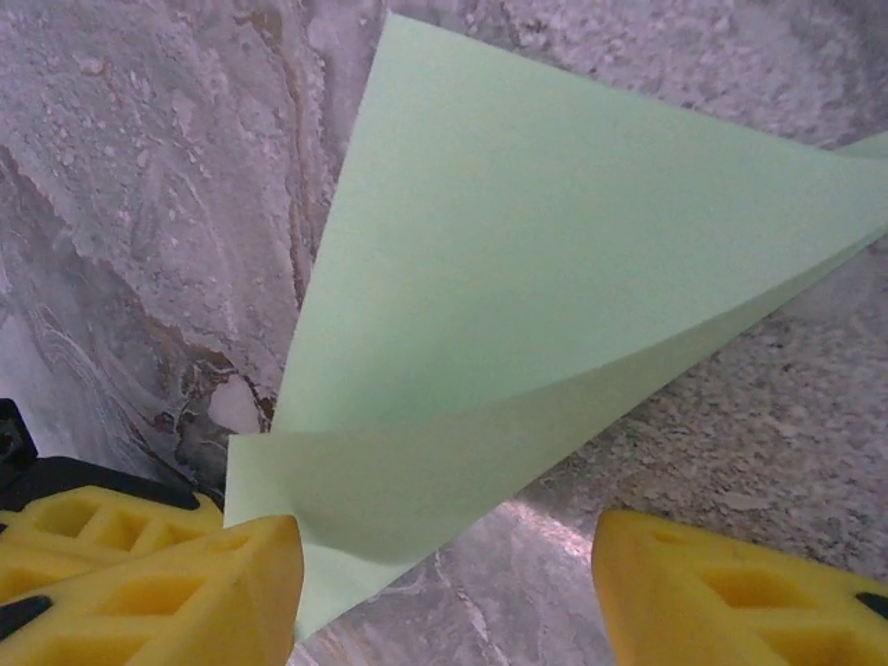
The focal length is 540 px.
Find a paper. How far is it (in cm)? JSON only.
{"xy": [550, 239], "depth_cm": 8.9}
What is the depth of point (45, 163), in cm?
16.9
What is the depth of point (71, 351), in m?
0.18
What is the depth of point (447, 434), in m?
0.10
